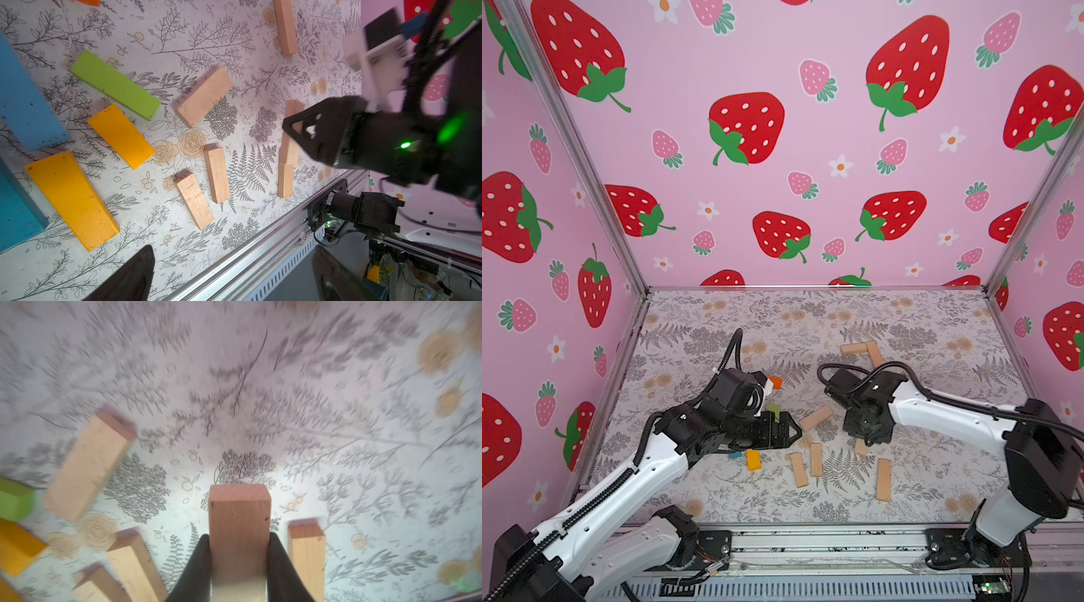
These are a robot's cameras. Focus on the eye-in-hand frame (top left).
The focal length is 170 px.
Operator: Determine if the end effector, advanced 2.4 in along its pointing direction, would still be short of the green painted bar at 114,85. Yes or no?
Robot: yes
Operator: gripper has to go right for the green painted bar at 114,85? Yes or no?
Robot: no
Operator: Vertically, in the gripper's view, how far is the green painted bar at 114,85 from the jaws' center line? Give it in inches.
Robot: up: 2.8 in
